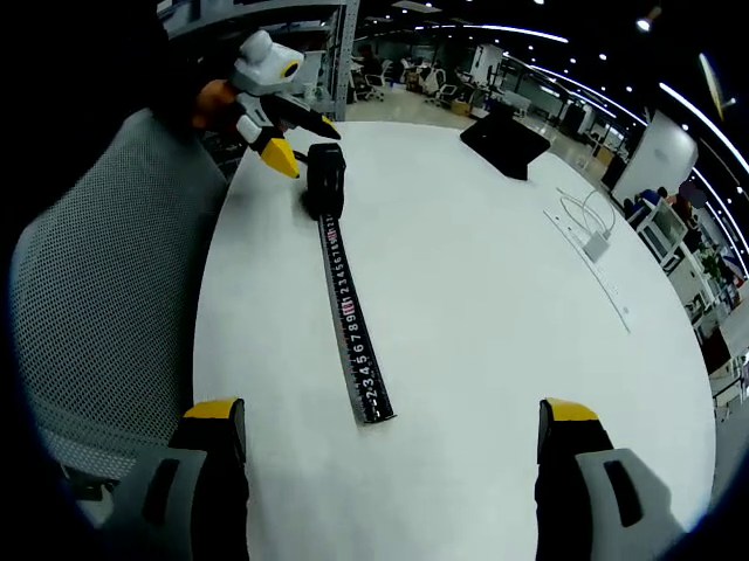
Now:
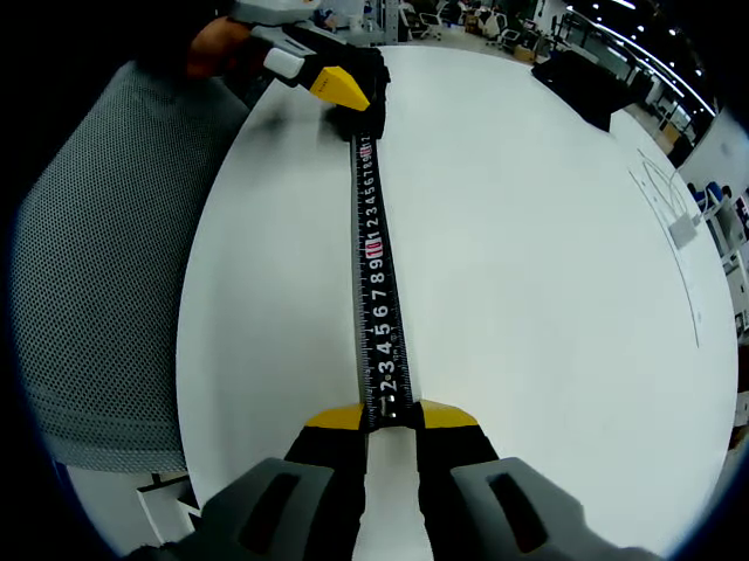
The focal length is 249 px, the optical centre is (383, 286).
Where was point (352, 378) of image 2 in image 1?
[338, 382]
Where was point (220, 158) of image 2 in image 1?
[209, 222]
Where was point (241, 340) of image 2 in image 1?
[251, 365]
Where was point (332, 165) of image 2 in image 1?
[305, 241]
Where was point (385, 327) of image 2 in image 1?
[357, 345]
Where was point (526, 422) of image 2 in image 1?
[466, 403]
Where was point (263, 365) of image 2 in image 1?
[271, 381]
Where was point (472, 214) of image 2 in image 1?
[408, 269]
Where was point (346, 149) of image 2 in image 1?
[316, 227]
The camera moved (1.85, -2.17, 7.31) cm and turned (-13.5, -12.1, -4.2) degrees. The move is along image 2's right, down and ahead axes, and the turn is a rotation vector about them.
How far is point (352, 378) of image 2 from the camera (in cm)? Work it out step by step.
Match in image 1: (338, 382)
Lens distortion: small
Without the rotation = (338, 382) rotated by (13.5, 12.1, 4.2) degrees = (388, 317)
Parallax in y = 317 − 378 = -61 px
Pixels from centre = 317 − 286 = 31 px
Depth = (focal length × move down − pixels from centre × move ahead) / parallax = (249 × (-2.17) − 31 × 7.31) / (-61) = (-540.33 − 226.61) / (-61) = -766.94 / (-61) = 12.6 cm
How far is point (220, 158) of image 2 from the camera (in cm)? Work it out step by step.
Match in image 1: (209, 222)
Lens distortion: too large to triangulate
Estimated depth ≈ 21.8 cm
